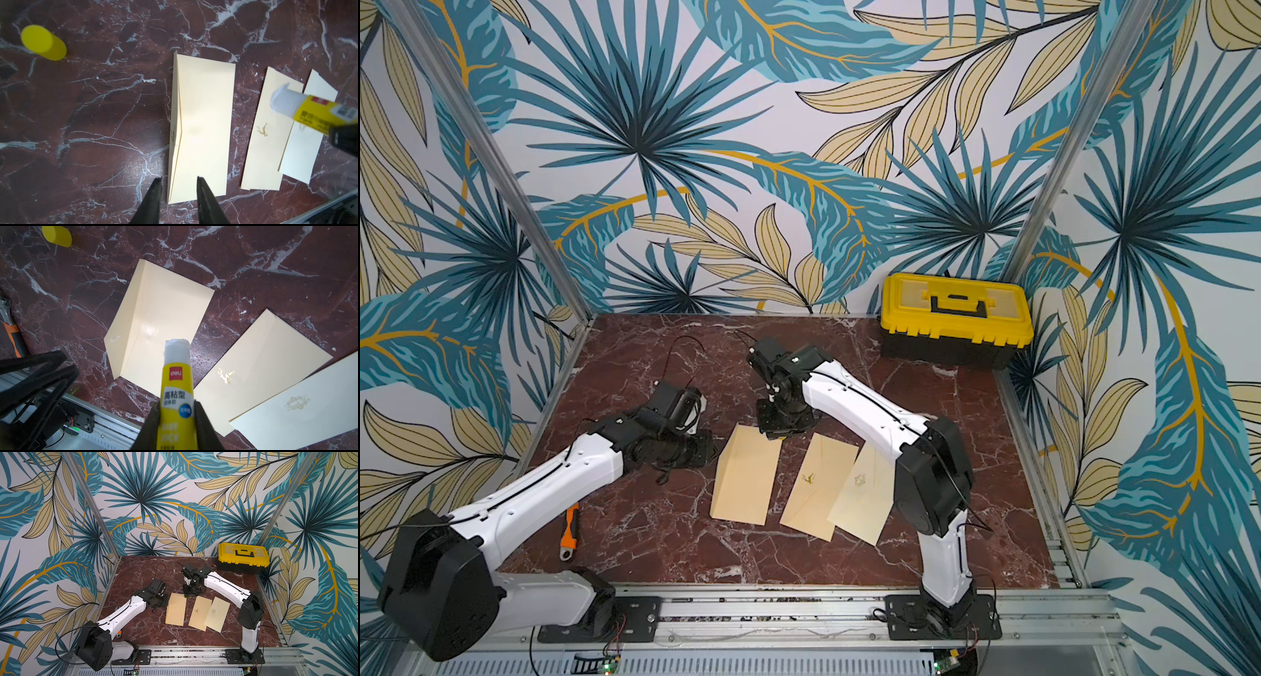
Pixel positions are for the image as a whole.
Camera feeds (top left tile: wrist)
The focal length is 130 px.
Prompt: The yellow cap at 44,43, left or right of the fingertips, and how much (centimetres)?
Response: Left: 13.5 cm.

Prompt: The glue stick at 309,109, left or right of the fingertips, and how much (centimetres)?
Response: Right: 11.1 cm.

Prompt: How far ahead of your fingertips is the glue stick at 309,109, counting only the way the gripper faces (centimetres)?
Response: 3.3 cm.

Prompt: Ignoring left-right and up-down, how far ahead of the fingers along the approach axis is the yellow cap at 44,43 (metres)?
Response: 0.079 m.

